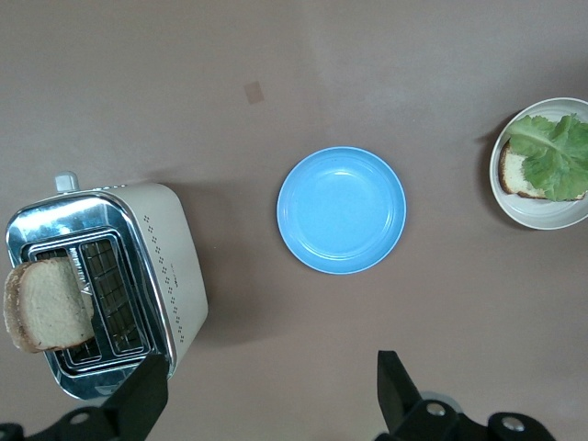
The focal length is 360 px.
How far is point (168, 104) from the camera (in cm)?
54.5
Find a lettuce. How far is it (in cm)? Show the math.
Position in the image: (554, 147)
Edges: (546, 120), (550, 199)
Size in the image = sqrt((550 - 546)^2 + (199 - 120)^2) = 79 px
Real size: about 12.0 cm
Depth = focal length * real size / size in the image = 360 * 12.0 / 79 = 54.7 cm
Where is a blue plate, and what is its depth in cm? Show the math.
Position in the image: (342, 201)
Edges: (277, 210), (405, 210)
Size in the image = 405 - 277 = 128 px
Real size: about 19.9 cm
Depth = focal length * real size / size in the image = 360 * 19.9 / 128 = 56.0 cm
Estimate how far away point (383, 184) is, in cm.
55.2
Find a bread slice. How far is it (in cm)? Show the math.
Position in the image: (48, 312)
Edges: (40, 261), (53, 349)
Size in the image = sqrt((53 - 40)^2 + (349 - 261)^2) = 89 px
Real size: about 9.6 cm
Depth = focal length * real size / size in the image = 360 * 9.6 / 89 = 38.8 cm
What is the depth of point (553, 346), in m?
0.61
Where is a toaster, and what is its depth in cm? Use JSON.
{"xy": [123, 236], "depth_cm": 39.5}
